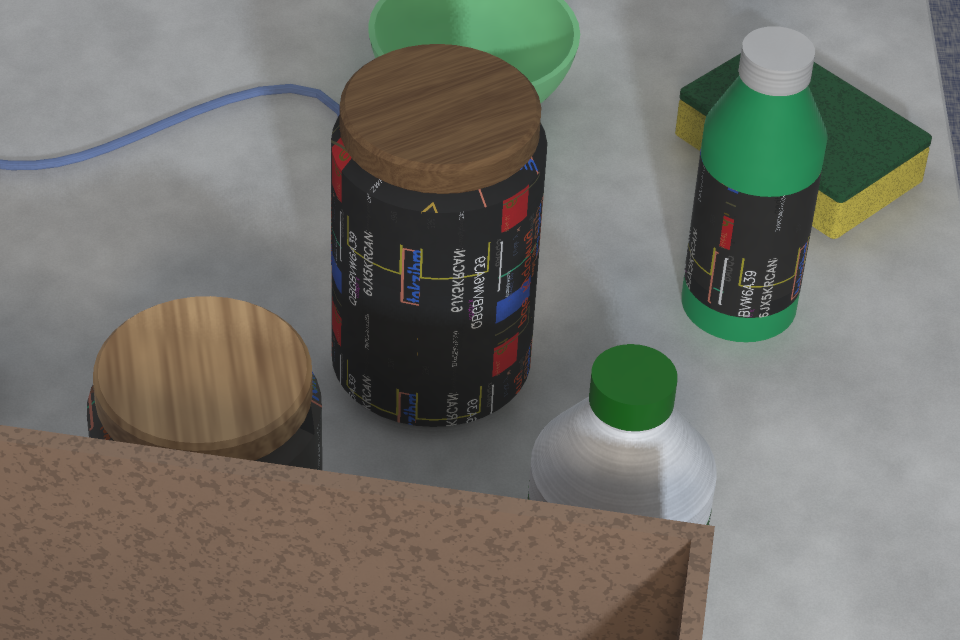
[request] How far from the camera would you say the jar at column 435, row 233 is? Measure in inches. Roughly is fine. Just the number.
[reply] 37
[request] Less than 20in from the camera: is that where the bottle at column 756, row 192 is?
[reply] no
[request] How much distance lies between the spot at column 44, row 222 and the bottle at column 756, row 192, point to point? Measure in inches. Roughly is fine. Just the number.
[reply] 13
[request] Kindly provide the distance between the spot at column 615, row 588 and the spot at column 877, row 328. Measure in inches. Roughly is fine. Just the number.
[reply] 13
